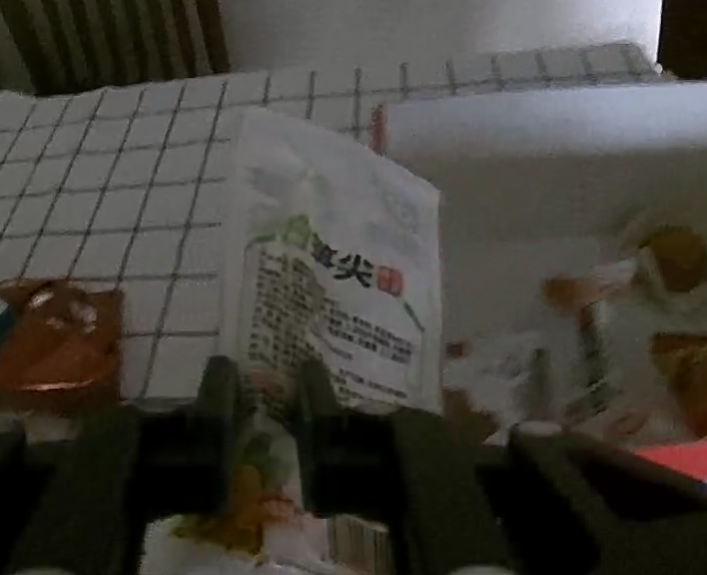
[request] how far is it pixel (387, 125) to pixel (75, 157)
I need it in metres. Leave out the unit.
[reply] 0.307
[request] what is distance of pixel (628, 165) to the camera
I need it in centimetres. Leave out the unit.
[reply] 40.5
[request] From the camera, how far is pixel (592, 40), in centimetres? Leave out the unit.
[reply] 126.9
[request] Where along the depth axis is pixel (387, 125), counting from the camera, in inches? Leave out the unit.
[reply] 14.9
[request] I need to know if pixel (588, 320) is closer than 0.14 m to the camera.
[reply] no
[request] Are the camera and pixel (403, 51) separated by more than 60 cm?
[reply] yes
